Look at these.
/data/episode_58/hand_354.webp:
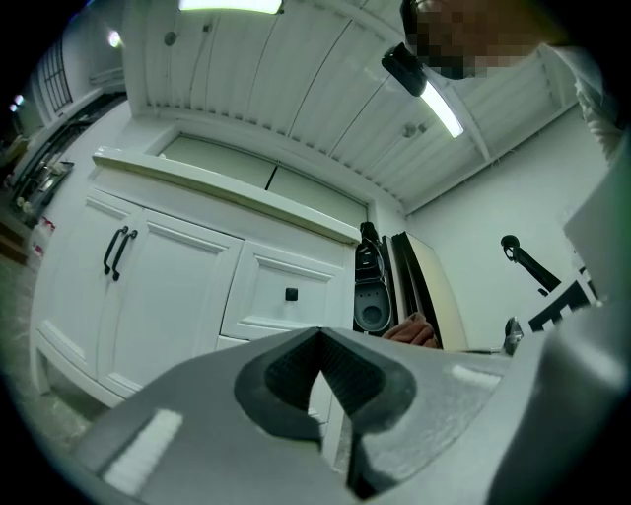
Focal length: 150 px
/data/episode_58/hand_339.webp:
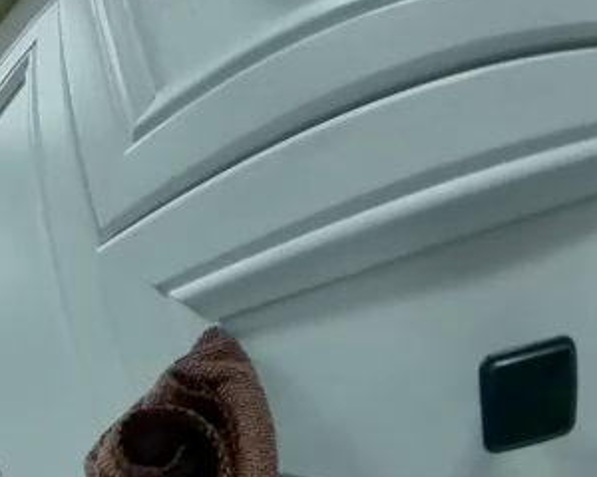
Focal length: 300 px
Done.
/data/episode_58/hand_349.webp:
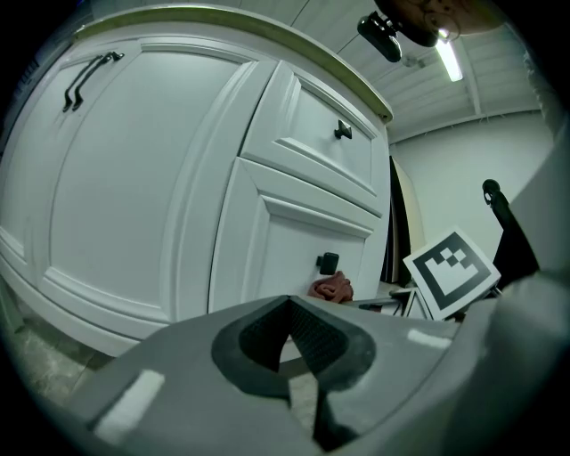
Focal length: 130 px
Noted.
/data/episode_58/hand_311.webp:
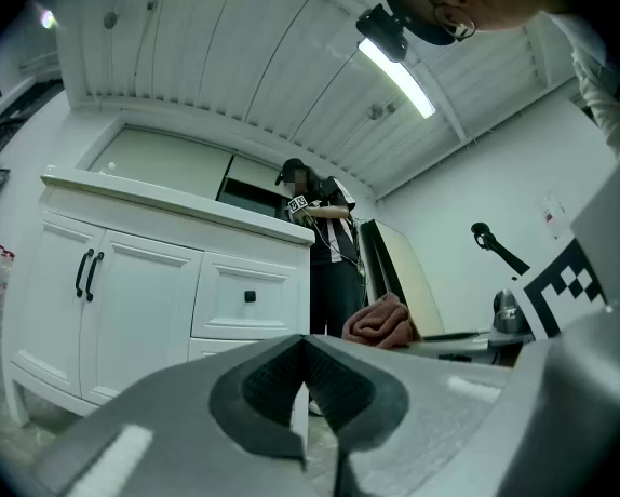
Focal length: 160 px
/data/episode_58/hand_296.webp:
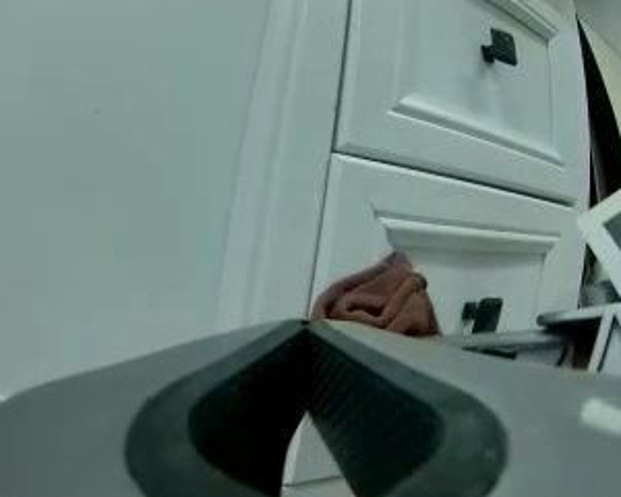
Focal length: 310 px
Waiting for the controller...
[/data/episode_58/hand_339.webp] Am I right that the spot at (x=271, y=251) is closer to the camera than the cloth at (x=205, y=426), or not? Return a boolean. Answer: false
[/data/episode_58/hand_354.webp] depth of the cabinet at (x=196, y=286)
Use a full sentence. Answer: The cabinet at (x=196, y=286) has a depth from the camera of 1 ft.
